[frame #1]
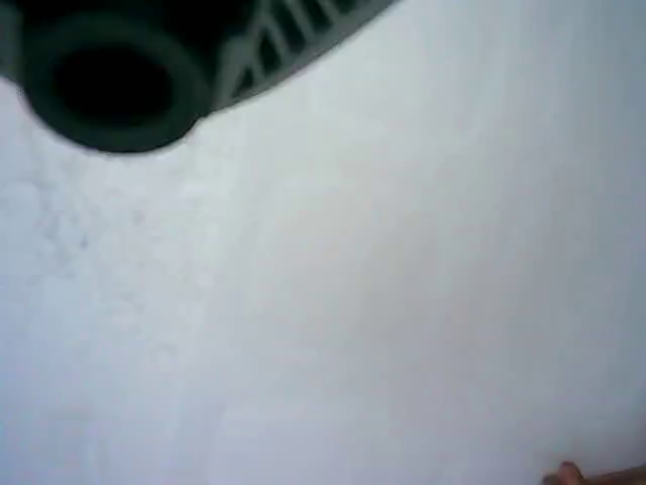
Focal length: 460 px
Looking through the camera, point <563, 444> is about 29 cm away.
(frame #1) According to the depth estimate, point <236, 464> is 27 cm from the camera.
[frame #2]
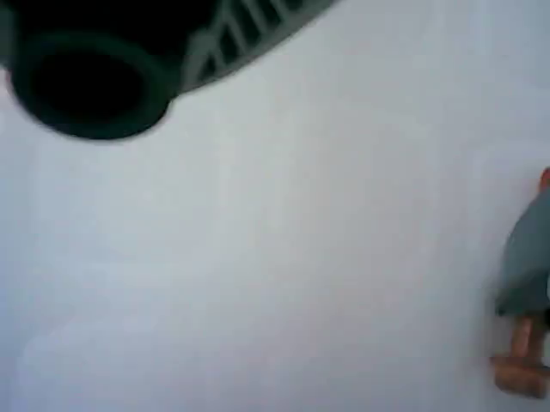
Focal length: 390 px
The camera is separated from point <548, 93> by 24 cm.
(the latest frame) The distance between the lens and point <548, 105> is 24 cm.
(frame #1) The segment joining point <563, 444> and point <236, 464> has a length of 20 cm.
